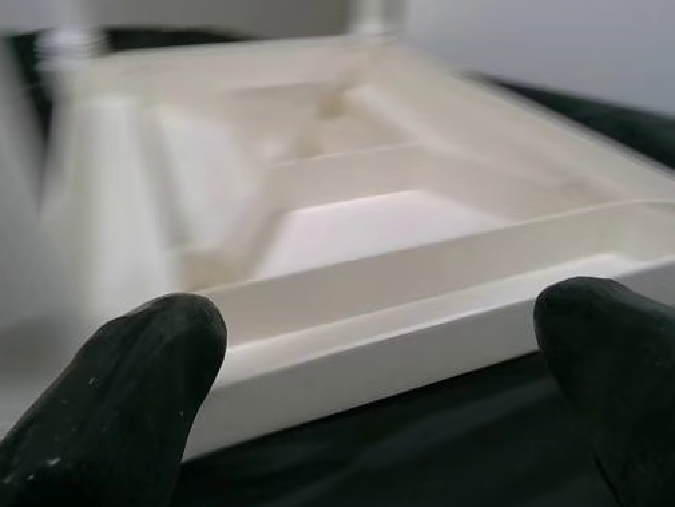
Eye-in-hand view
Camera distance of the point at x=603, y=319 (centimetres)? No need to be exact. 8 cm.
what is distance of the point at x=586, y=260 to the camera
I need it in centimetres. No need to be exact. 28 cm.
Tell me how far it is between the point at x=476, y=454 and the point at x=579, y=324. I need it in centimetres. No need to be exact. 14 cm.
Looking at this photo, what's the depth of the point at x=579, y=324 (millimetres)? 90 mm.
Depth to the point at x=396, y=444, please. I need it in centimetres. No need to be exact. 22 cm.
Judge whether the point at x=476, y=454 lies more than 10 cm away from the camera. Yes.
